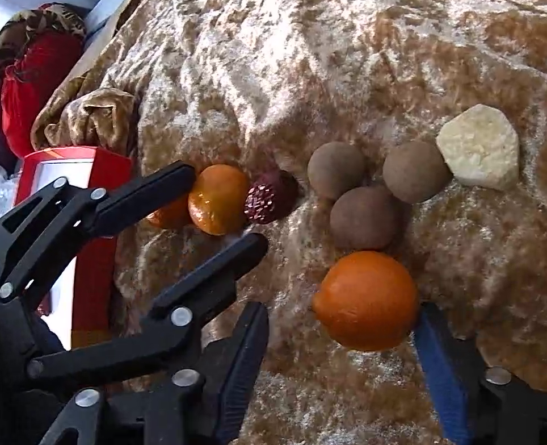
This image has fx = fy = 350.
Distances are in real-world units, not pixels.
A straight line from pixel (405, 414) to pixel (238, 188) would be 12 cm long.
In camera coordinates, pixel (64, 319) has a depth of 26 cm.
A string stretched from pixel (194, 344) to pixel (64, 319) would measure 21 cm.
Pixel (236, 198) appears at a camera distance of 16 cm.
